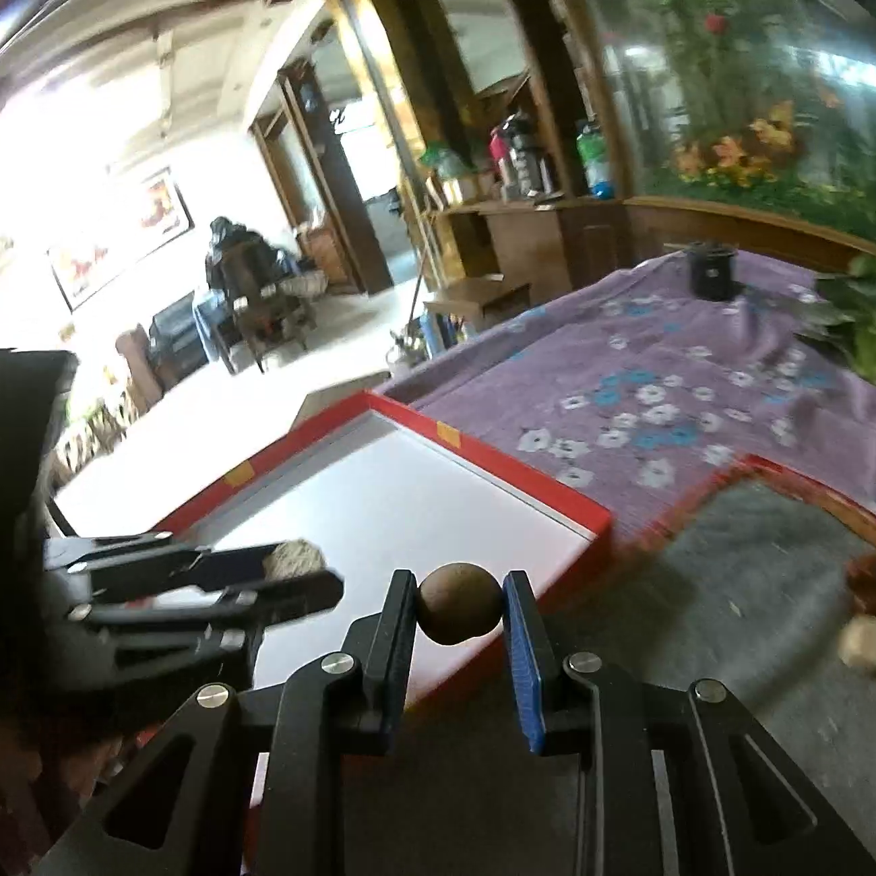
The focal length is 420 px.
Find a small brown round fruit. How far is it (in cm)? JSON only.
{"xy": [461, 600], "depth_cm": 10.5}
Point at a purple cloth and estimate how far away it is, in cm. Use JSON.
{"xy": [625, 387], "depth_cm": 31.1}
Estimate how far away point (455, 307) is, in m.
1.436
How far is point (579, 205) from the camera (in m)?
1.179
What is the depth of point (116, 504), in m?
2.113
